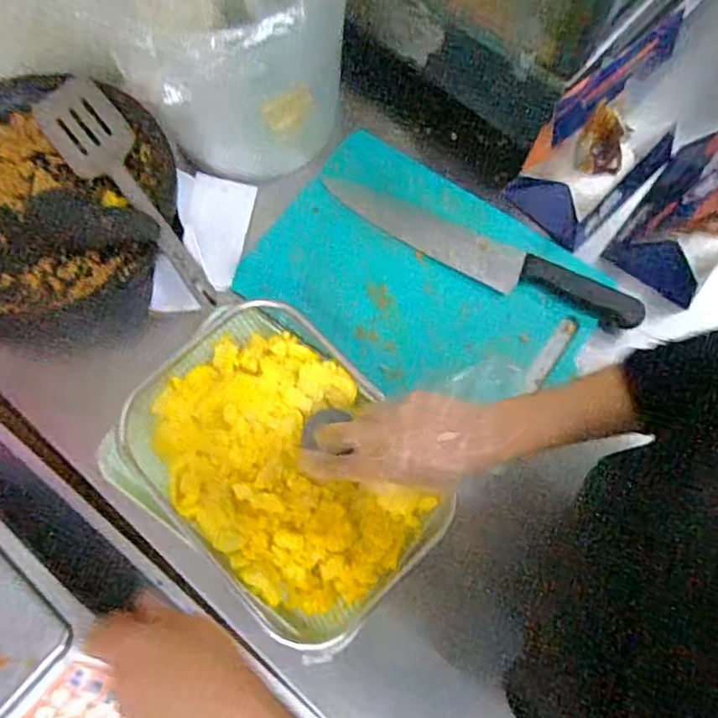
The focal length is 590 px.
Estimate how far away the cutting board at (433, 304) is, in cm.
64.2
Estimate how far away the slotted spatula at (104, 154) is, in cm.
61.1
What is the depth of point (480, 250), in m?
0.63
